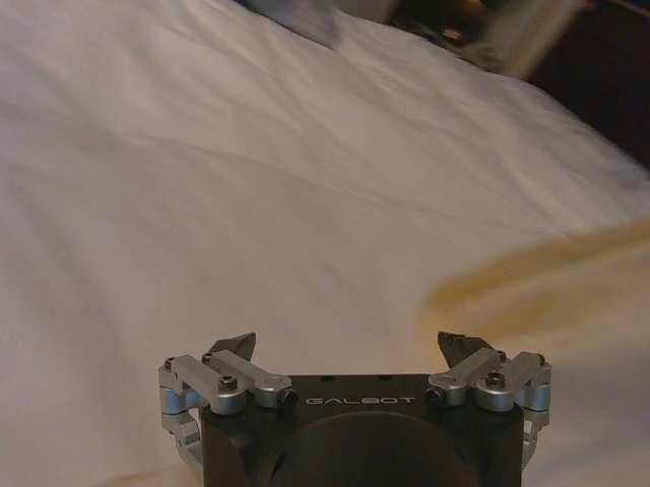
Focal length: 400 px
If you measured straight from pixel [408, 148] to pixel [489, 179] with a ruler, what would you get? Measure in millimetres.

About 180 millimeters

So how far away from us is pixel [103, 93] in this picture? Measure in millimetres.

About 394 millimeters

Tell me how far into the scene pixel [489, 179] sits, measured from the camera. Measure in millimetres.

About 746 millimeters

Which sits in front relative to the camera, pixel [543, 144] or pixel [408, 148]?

Pixel [408, 148]

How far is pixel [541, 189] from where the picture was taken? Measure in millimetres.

About 819 millimeters

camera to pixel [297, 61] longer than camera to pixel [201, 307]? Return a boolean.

True

